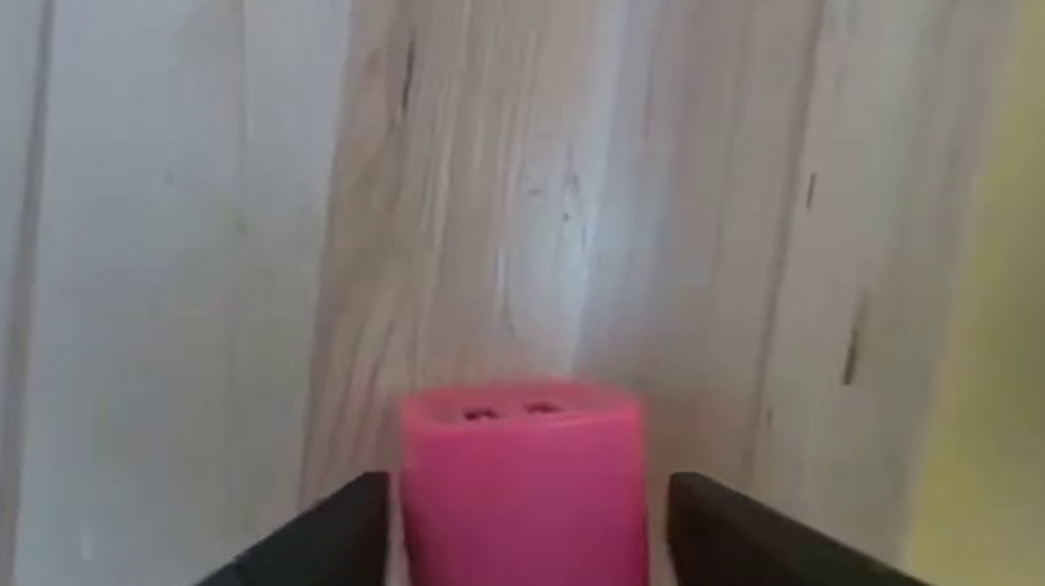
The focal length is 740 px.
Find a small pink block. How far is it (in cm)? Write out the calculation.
Position in the image: (525, 536)
Opposite edges: (406, 550), (648, 544)
Apparent size = √((648 − 406)² + (550 − 544)²) = 242 px
True size ≈ 3.2 cm
Distance from the camera = focal length × true size / apparent size = 740 × 3.2 / 242 = 9.8 cm
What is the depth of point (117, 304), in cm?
11.7
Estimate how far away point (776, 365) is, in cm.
13.0
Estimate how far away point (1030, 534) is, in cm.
13.8
